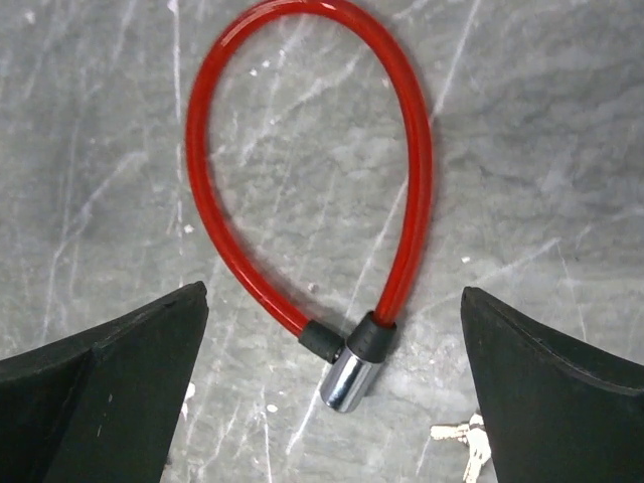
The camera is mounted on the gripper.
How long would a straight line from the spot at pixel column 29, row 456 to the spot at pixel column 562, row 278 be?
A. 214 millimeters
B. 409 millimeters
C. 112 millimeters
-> A.
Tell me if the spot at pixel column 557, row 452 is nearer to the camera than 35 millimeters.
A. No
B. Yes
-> A.
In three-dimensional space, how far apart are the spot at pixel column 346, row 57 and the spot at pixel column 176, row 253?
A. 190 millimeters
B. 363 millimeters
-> A.
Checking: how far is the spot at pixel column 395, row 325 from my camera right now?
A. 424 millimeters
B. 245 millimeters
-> B.
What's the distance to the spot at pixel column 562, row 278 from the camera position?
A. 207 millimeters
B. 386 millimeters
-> A.
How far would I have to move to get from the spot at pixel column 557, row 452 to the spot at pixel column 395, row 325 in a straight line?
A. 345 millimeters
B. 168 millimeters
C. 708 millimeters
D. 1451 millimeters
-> B.
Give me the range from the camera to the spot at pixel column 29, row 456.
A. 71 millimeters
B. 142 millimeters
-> A.
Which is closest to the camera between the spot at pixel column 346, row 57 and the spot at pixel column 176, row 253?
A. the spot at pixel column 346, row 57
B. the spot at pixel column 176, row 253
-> A.
